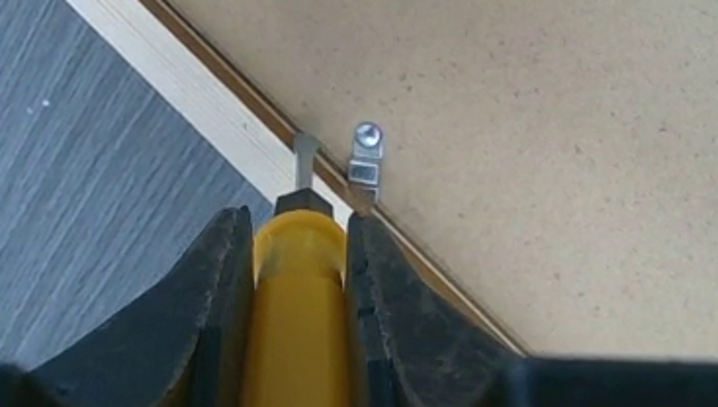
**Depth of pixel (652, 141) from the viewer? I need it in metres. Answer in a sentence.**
The z-distance from the camera to pixel (652, 141) is 0.200m.

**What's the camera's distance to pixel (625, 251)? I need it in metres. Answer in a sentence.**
Pixel (625, 251) lies at roughly 0.211m from the camera.

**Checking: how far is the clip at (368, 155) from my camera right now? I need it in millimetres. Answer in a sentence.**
The clip at (368, 155) appears at a camera distance of 217mm.

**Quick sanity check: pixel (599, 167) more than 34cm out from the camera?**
No.

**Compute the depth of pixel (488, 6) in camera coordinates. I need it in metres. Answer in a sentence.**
In camera coordinates, pixel (488, 6) has a depth of 0.198m.

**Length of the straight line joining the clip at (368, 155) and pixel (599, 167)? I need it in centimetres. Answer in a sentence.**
In the real scene, the clip at (368, 155) and pixel (599, 167) are separated by 5.6cm, point to point.

